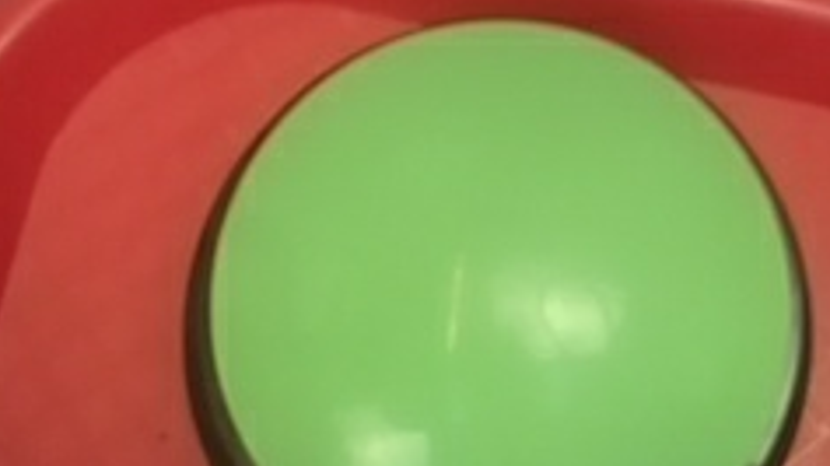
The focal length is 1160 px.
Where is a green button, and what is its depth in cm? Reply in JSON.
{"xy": [495, 345], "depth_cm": 13.4}
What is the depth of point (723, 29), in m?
0.173
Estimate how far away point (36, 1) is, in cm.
15.8
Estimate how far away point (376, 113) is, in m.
0.140
